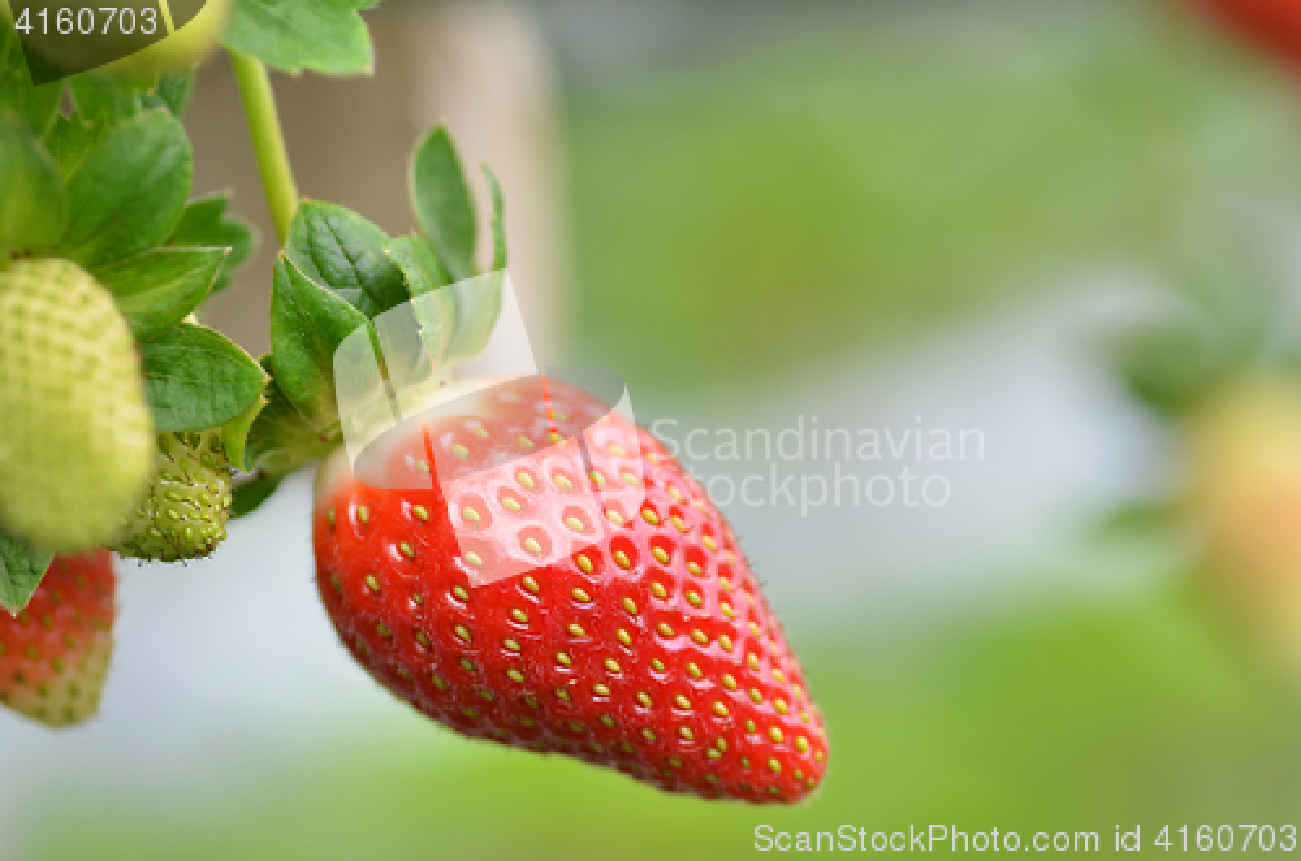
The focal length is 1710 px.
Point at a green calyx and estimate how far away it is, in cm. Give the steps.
Pixel: (378, 303)
Edges: (235, 505), (485, 170)
Span in the image = √((485 − 235)² + (505 − 170)²) = 418 px
Physical span ≈ 3.2 cm
Distance from the camera = focal length × physical span ÷ span in the image = 1710 × 3.2 ÷ 418 = 13.1 cm
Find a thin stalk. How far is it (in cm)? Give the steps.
Pixel: (266, 141)
Edges: (243, 53), (282, 245)
Span in the image = √((282 − 243)² + (245 − 53)²) = 196 px
Physical span ≈ 1.5 cm
Distance from the camera = focal length × physical span ÷ span in the image = 1710 × 1.5 ÷ 196 = 13.1 cm
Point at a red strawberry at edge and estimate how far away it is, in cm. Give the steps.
Pixel: (571, 620)
Edges: (326, 464), (826, 750)
Span in the image = √((826 − 326)² + (750 − 464)²) = 576 px
Physical span ≈ 4.7 cm
Distance from the camera = focal length × physical span ÷ span in the image = 1710 × 4.7 ÷ 576 = 14.0 cm
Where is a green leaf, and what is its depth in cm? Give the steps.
Pixel: (308, 339)
Edges: (292, 261), (318, 427)
Span in the image = √((318 − 292)² + (427 − 261)²) = 168 px
Physical span ≈ 1.2 cm
Distance from the camera = focal length × physical span ÷ span in the image = 1710 × 1.2 ÷ 168 = 12.2 cm
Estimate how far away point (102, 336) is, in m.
0.11
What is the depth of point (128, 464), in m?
0.10
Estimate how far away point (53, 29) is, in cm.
10.6
